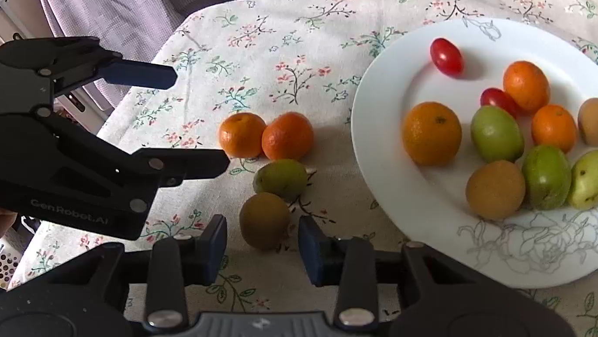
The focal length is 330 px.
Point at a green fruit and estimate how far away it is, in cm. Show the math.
Pixel: (280, 177)
Endpoints: (257, 171), (306, 186)
Size in the image = √((306 - 257)² + (186 - 171)²) = 51 px
Actual size ≈ 2.9 cm
Distance = focal length × actual size / size in the image = 330 × 2.9 / 51 = 18.8 cm
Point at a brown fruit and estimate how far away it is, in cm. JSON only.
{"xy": [265, 220], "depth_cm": 14.1}
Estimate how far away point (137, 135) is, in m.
0.284
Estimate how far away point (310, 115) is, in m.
0.222
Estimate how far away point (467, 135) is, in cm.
16.1
